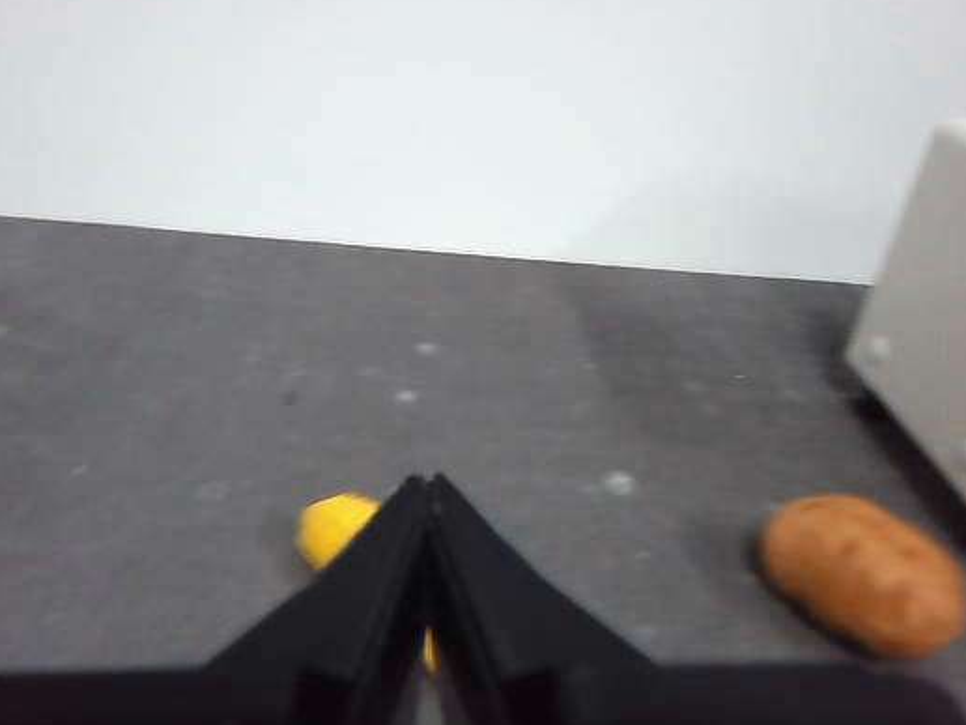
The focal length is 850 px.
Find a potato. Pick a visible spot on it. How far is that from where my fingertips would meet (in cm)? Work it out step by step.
Where the fingertips would meet: pixel (431, 536), depth ≈ 12.3 cm
Potato: pixel (866, 572), depth ≈ 39.0 cm
Forward = object depth − fingertip depth = 39.0 − 12.3 = 26.7 cm
Right of the fingertips ≈ 20.0 cm
Down from the fingertips ≈ 8.0 cm
Straight-line distance = √(forward² + right² + down²) = √(26.7² + 20.0² + 8.0²) = 34.3 cm
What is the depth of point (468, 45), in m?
0.711
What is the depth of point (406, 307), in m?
0.690
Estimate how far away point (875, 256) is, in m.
0.813
